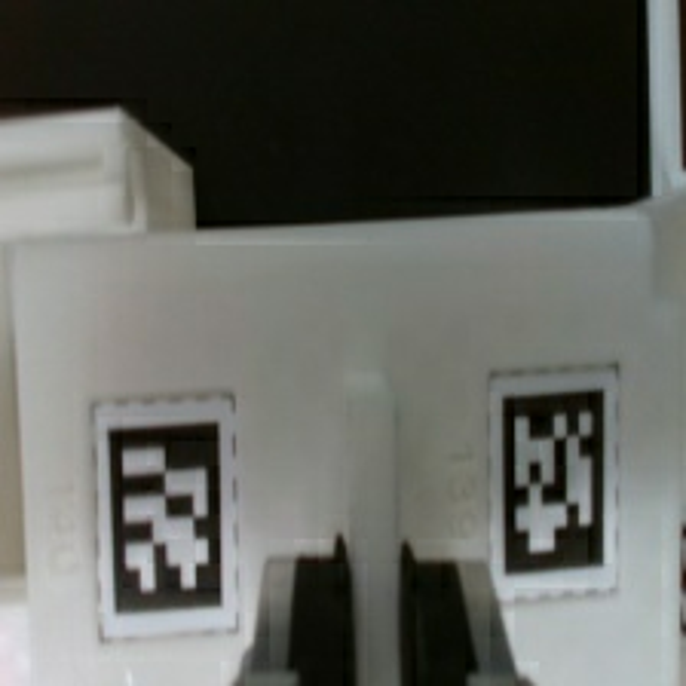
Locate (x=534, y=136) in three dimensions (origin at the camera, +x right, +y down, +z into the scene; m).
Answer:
(0.065, -0.040, 0.169)

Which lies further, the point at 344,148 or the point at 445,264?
the point at 344,148

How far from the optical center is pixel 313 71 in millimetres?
166

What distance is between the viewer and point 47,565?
3.29 inches

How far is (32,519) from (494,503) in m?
0.080

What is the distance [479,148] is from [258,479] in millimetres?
116

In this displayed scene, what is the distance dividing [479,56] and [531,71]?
0.018 meters

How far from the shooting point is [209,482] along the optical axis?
84mm

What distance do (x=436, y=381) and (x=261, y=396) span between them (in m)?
0.030

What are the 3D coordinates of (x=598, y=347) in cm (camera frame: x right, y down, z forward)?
(4.4, 0.1, 8.5)

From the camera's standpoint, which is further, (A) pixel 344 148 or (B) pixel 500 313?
(A) pixel 344 148

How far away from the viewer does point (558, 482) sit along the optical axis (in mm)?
86

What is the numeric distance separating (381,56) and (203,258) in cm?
10.3

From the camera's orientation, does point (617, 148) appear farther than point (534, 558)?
Yes

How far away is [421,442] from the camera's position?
0.277ft

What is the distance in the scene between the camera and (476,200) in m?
0.171

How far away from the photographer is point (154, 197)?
125mm

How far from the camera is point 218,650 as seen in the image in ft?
0.280

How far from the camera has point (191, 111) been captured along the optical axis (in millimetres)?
166

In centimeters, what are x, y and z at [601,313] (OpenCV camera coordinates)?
(4.4, -0.2, 8.5)

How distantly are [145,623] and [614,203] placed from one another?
0.166m
